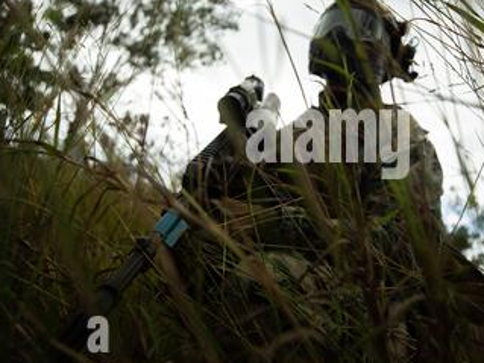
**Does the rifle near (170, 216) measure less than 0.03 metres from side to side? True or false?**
False.

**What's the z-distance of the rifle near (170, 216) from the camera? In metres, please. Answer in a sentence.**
In camera coordinates, the rifle near (170, 216) has a depth of 2.14 metres.

